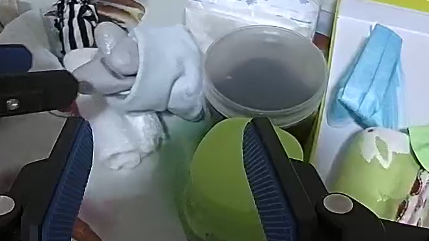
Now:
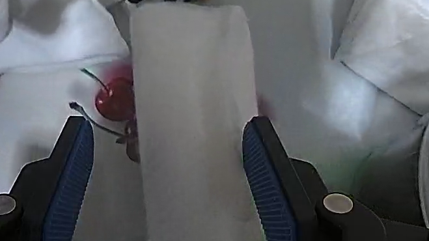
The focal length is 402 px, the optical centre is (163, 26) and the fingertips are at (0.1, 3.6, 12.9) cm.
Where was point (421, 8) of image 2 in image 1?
[206, 10]
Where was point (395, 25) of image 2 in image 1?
[199, 26]
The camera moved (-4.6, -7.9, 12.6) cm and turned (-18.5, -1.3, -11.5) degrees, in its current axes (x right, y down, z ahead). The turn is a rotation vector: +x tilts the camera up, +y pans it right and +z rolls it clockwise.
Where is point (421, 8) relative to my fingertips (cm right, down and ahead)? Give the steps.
Same point in image 1: (206, 10)
Lens distortion: too large to triangulate
Estimated depth ~ 11.7 cm
Right of the camera ~ 8.8 cm
Down from the camera ~ -0.6 cm
From the fingertips = (right, down, depth) - fingertips = (8.8, -0.6, 11.7) - (0.1, 3.6, 12.9) = (8.7, -4.2, -1.2) cm
Between the fingers? no
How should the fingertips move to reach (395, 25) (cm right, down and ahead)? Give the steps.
Same point in image 1: (199, 26)
Lens distortion: too large to triangulate
Estimated depth ~ 12.7 cm
Right of the camera ~ 8.3 cm
Down from the camera ~ -0.1 cm
From the fingertips = (right, down, depth) - fingertips = (8.3, -0.1, 12.7) - (0.1, 3.6, 12.9) = (8.2, -3.7, -0.2) cm
Between the fingers? no
